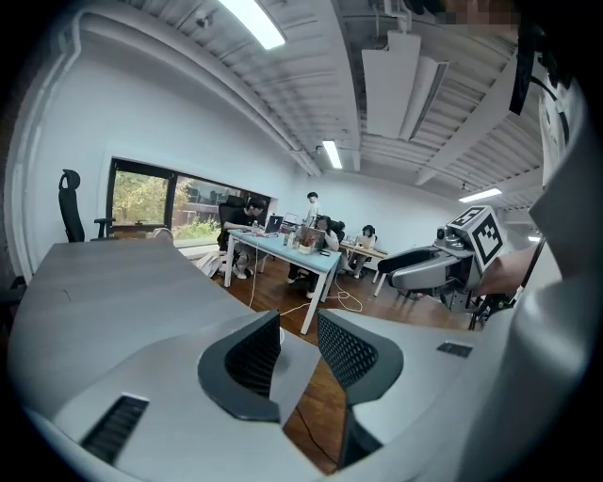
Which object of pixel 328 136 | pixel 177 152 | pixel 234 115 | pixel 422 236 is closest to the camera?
pixel 177 152

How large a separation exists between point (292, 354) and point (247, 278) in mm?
1802

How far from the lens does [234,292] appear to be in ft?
5.124

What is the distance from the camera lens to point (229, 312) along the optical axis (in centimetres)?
41.9

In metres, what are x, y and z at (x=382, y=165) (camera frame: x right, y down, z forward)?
(2.364, -2.122, 3.421)

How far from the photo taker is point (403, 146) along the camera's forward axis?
218.7 centimetres

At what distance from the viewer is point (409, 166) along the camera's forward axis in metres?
2.838

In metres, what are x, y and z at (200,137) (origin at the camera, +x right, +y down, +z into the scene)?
(-1.411, -1.454, 1.516)

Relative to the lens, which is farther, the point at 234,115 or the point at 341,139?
the point at 341,139

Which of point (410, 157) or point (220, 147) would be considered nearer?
point (220, 147)

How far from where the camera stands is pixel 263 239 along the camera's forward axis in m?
1.474

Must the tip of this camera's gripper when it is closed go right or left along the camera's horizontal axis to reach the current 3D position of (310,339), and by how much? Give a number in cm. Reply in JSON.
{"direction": "right", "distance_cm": 9.5}

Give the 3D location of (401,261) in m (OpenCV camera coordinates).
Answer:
(0.172, 0.036, 0.208)

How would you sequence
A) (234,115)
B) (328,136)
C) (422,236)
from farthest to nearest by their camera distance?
(422,236)
(328,136)
(234,115)

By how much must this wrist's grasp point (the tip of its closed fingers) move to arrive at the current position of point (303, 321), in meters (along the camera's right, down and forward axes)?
(0.038, 0.825, 1.289)

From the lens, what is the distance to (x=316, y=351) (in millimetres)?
345

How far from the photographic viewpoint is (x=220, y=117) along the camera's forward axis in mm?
1611

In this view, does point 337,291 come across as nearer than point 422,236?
Yes

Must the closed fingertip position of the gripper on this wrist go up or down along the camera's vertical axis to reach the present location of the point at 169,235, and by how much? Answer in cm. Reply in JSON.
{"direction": "up", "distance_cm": 10.9}

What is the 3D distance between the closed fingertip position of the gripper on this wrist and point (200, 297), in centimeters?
51.0

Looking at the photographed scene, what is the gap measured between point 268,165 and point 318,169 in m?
1.562

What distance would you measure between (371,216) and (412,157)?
1805mm

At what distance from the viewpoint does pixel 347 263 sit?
276.2 cm

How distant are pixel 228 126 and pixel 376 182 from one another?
379.9 centimetres

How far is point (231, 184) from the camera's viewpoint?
237.7cm

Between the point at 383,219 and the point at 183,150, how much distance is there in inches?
177.26

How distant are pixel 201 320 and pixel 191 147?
88.14 inches
